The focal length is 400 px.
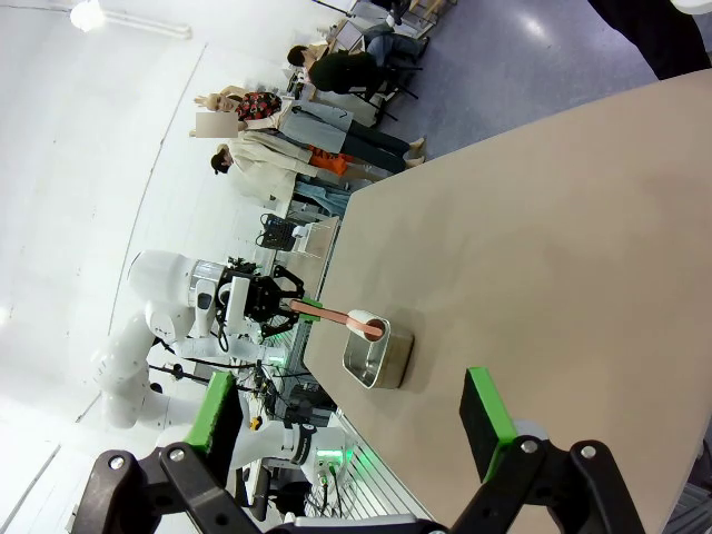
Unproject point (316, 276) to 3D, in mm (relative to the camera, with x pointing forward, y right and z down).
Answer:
(2114, -216, 22)

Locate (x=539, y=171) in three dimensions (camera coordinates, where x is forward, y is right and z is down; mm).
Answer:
(513, 252, -140)

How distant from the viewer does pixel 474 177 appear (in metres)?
0.67

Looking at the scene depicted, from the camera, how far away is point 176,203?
4.67 m

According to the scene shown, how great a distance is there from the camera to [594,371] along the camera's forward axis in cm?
35.1

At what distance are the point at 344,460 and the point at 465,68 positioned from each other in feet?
9.17

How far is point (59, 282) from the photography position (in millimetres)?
4181

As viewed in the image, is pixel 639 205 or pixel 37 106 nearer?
pixel 639 205

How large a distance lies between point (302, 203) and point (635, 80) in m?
2.83

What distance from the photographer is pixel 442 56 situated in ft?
10.55

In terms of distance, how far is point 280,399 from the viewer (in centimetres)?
212.0

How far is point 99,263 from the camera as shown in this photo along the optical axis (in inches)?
172.36

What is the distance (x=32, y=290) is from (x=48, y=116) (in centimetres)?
228.8

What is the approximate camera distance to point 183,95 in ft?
14.79

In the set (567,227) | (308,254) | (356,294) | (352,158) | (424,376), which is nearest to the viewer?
(567,227)

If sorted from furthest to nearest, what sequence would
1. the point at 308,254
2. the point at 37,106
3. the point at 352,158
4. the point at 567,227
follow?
the point at 37,106 → the point at 352,158 → the point at 308,254 → the point at 567,227

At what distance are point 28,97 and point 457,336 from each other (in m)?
6.05

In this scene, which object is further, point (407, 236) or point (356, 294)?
point (356, 294)

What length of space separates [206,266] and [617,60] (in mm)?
1815

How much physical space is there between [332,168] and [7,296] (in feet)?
15.19

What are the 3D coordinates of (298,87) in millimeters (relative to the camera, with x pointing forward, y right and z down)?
(4075, -645, -2018)

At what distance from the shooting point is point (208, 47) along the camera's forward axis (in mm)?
4510

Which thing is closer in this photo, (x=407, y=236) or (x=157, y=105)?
(x=407, y=236)
